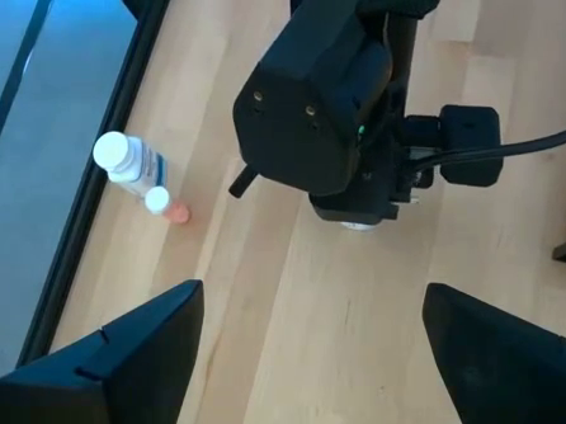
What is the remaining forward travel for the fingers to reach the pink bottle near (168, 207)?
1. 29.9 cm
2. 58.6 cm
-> 1. 29.9 cm
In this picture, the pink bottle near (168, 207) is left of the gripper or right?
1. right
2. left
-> 2. left
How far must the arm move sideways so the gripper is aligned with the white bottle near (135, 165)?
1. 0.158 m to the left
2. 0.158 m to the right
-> 1. 0.158 m to the left
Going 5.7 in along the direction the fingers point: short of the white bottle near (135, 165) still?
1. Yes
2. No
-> 1. Yes
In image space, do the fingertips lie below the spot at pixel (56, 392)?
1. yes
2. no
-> 2. no
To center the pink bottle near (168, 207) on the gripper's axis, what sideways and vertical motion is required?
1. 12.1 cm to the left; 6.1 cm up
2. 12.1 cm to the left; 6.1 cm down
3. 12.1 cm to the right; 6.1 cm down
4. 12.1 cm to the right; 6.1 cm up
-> 2. 12.1 cm to the left; 6.1 cm down
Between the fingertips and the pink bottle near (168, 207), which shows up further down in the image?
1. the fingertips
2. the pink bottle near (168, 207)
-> 1. the fingertips
